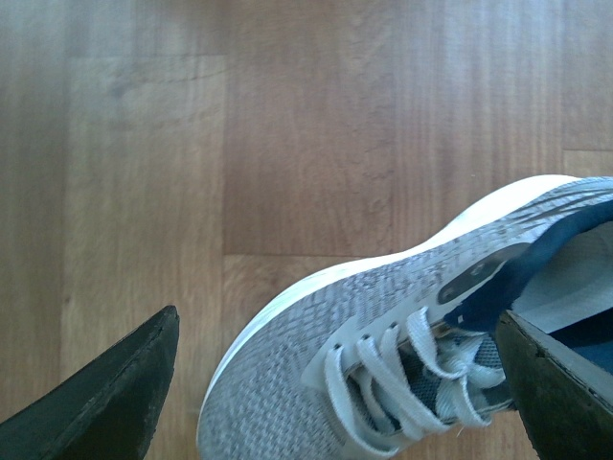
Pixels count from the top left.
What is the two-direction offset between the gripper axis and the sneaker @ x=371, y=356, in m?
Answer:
To line the gripper up with the sneaker @ x=371, y=356 in its own frame, it should move 0.018 metres to the right and 0.050 metres down.
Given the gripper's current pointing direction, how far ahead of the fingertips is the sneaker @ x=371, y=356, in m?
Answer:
In the gripper's forward direction, the gap from the tips to the sneaker @ x=371, y=356 measures 0.032 metres.
